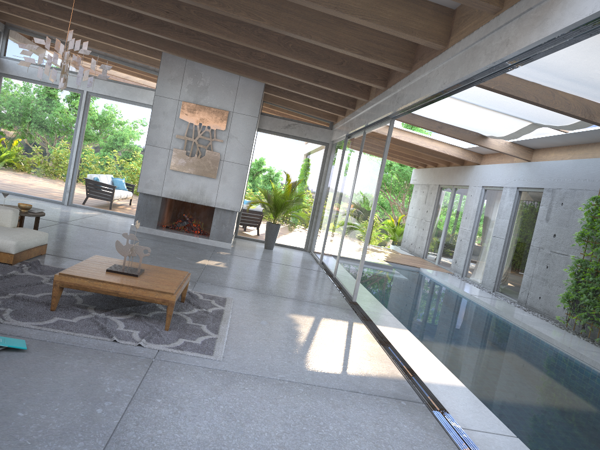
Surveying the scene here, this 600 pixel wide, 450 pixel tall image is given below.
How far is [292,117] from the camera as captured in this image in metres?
12.5

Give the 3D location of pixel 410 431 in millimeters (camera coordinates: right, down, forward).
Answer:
(760, 1421, 3574)

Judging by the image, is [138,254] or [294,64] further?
[294,64]

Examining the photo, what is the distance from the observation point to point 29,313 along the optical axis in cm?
433

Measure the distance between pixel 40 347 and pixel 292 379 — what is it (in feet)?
6.13

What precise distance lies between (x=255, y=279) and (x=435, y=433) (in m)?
4.54

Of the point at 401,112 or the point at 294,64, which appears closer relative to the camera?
the point at 401,112

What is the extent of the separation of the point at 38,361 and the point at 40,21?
8971 mm

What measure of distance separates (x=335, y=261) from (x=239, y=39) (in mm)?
4334

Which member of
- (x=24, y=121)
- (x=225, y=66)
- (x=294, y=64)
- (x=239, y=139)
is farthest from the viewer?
(x=24, y=121)

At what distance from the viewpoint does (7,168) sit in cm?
1199

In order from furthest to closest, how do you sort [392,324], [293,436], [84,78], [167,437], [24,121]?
[24,121]
[392,324]
[84,78]
[293,436]
[167,437]

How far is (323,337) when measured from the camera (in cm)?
547

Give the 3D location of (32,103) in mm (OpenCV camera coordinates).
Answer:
(-6130, -2786, 11908)

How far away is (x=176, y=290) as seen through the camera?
4.77 m

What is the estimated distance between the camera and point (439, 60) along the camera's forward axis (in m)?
5.29

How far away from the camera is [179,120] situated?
10144 millimetres

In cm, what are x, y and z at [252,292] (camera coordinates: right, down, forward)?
(-63, 90, 690)

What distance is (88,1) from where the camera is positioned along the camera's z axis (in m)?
8.13

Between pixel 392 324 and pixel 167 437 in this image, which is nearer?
pixel 167 437

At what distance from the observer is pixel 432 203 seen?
1712 centimetres

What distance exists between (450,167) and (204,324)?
12807 millimetres

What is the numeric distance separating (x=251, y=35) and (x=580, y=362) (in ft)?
20.9
